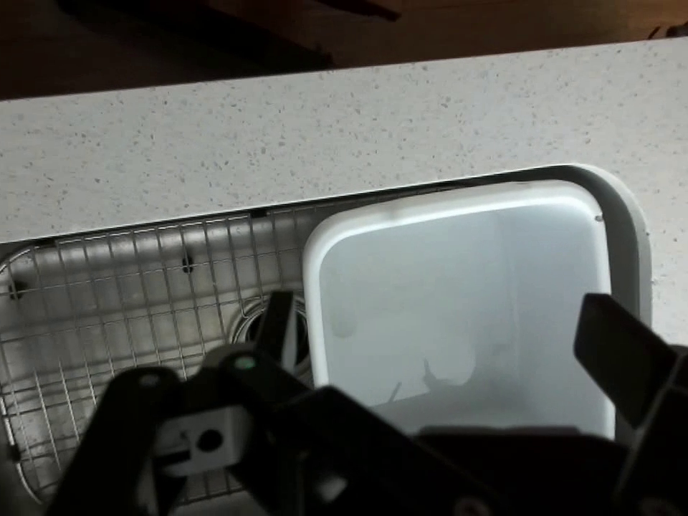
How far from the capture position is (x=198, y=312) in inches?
24.62

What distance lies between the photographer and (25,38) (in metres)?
1.18

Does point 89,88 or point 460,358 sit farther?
point 89,88

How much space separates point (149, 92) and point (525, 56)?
311 mm

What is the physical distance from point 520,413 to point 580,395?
130 mm

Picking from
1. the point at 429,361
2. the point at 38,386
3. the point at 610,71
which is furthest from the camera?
the point at 429,361

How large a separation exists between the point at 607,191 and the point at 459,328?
26.4 cm

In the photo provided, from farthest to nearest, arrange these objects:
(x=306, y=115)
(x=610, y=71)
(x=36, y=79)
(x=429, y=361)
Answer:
(x=36, y=79) > (x=429, y=361) > (x=610, y=71) > (x=306, y=115)

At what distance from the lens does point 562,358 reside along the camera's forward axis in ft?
2.07

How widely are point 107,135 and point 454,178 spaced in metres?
0.28

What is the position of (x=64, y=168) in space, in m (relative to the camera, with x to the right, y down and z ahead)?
(-0.206, -0.066, 0.385)

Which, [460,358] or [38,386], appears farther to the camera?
[460,358]

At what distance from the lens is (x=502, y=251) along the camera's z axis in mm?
646

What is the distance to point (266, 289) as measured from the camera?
63.7cm

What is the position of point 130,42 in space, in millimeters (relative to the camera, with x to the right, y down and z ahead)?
(-500, -505, 1228)

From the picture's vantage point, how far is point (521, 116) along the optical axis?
0.46 meters

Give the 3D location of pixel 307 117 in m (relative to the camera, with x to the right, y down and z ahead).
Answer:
(-0.030, -0.112, 0.419)

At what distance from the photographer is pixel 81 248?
1.898 ft

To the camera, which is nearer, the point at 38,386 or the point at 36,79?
the point at 38,386

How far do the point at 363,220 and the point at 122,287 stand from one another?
1.005ft

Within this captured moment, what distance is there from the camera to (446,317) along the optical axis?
69.1 cm

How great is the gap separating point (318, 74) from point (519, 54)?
17.6 cm

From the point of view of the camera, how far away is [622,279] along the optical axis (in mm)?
548
